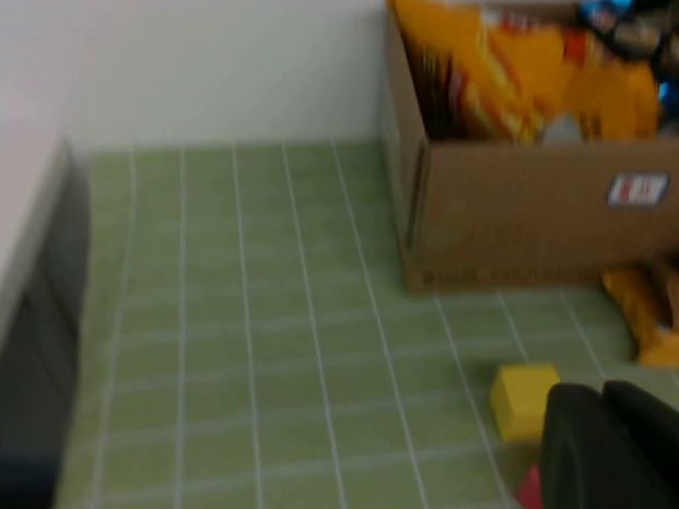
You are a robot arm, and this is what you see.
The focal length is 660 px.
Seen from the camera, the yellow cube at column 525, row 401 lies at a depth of 0.410 m.
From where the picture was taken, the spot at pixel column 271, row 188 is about 0.619 m away.
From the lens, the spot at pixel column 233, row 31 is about 0.583 m away.
